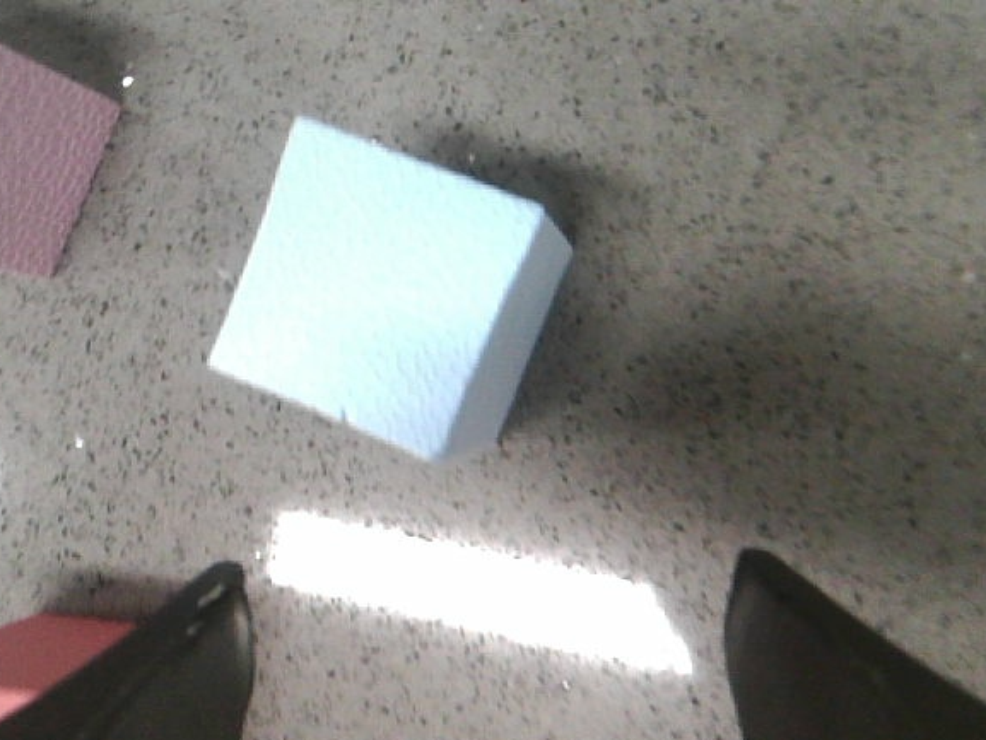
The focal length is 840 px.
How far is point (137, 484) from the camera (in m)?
0.260
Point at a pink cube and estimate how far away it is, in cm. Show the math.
Position in the image: (28, 132)
Opposite edges: (33, 62), (33, 274)
Span in the image = 274 − 62 = 212 px
Actual span ≈ 6.3 cm
Depth = focal length × actual span / span in the image = 840 × 6.3 / 212 = 25.0 cm
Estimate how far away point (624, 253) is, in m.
0.231
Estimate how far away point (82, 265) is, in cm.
26.3
